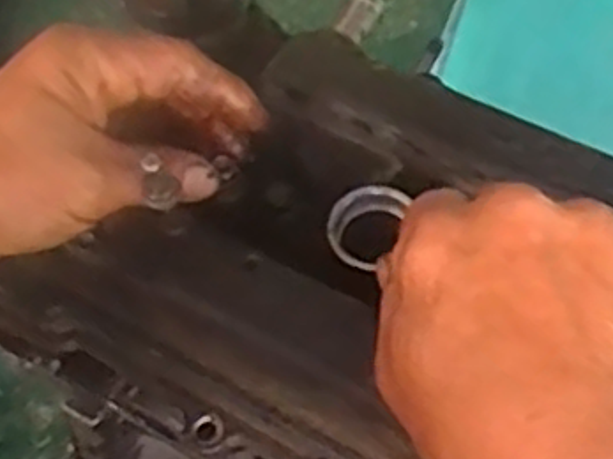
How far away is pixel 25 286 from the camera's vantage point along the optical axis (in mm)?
429

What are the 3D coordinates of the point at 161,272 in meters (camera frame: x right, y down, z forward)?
(-0.055, 0.016, 0.395)

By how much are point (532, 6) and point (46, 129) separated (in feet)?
2.133

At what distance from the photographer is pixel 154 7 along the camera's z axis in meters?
0.451

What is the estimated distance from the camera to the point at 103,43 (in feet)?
1.193

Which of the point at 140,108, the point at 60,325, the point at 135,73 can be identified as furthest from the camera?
the point at 60,325

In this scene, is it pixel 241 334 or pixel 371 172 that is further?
pixel 371 172

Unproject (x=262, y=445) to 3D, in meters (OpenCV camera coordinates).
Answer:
(-0.018, 0.087, 0.424)

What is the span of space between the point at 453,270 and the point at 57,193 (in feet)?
0.449

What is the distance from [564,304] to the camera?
294 mm

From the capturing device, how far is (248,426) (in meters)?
0.425

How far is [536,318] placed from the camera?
293 mm

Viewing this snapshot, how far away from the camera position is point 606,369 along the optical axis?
28.5 cm

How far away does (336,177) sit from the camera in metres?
0.435

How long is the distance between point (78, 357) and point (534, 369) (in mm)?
238

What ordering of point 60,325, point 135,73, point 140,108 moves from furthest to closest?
1. point 60,325
2. point 140,108
3. point 135,73

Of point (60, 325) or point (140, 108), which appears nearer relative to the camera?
point (140, 108)

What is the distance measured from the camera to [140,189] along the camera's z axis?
36.7cm

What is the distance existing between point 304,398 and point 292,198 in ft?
0.276

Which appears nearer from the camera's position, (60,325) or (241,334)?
(241,334)

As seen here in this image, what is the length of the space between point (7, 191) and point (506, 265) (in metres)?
0.162

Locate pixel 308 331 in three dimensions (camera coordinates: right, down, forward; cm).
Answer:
(0.0, 3.7, 38.3)

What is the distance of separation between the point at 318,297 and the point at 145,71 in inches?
3.99
